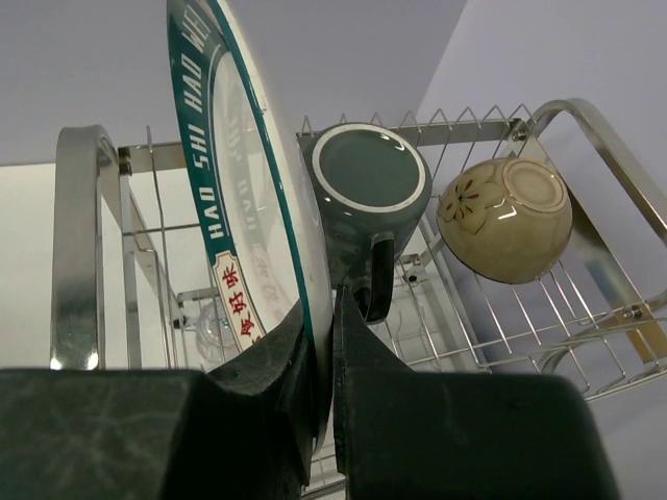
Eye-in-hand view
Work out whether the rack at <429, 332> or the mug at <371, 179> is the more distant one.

the rack

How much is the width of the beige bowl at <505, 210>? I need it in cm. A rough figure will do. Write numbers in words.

ten centimetres

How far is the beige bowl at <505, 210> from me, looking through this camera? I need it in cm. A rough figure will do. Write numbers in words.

thirty centimetres

